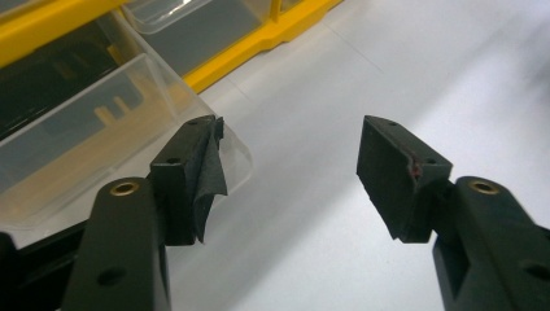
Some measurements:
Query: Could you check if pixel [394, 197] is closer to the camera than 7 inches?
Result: Yes.
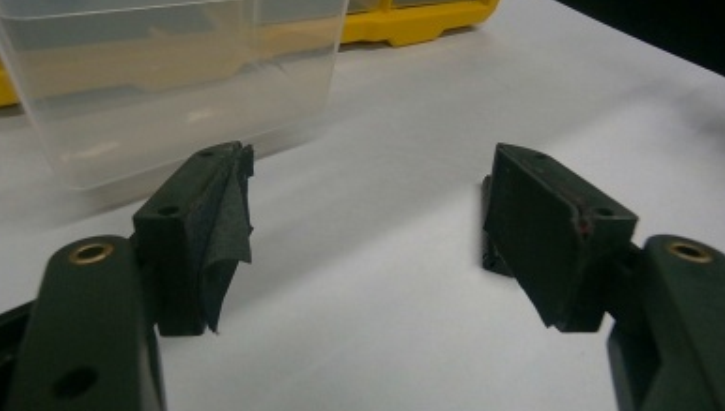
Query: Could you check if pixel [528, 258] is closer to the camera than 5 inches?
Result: Yes.
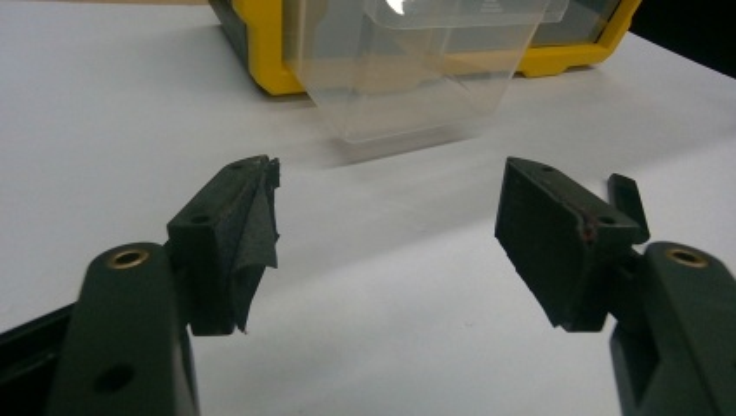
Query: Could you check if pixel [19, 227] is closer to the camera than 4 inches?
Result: No.
